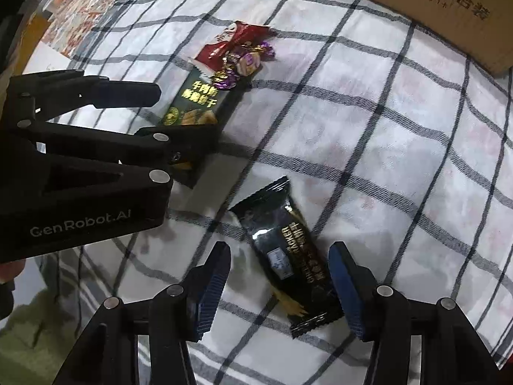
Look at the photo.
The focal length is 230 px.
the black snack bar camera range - 5.1 inches.
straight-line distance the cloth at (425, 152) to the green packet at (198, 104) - 6.3 inches.
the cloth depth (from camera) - 5.2 inches.
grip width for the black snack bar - 1.4 inches.
